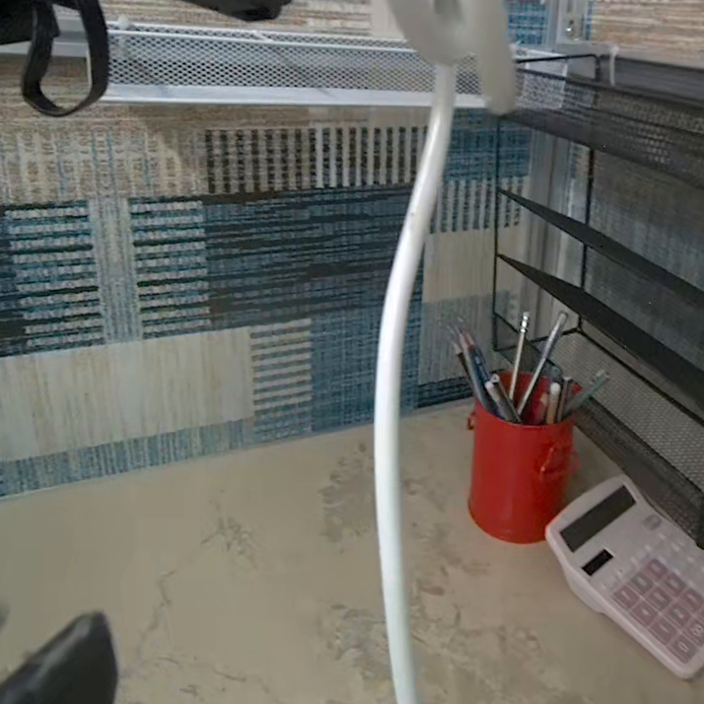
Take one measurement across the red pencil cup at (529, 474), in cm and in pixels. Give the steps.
Real size ≈ 8.7 cm
Edge pixels: (472, 474), (570, 474)
Apparent size = 570 - 472 = 98 px
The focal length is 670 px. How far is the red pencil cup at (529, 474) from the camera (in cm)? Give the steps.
Depth = focal length * real size / apparent size = 670 * 8.7 / 98 = 59.5 cm
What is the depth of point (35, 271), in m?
0.642
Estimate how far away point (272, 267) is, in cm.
73.8
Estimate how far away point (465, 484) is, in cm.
68.0
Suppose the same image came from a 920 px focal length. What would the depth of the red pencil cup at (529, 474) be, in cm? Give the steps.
Depth = focal length * real size / apparent size = 920 * 8.7 / 98 = 81.7 cm
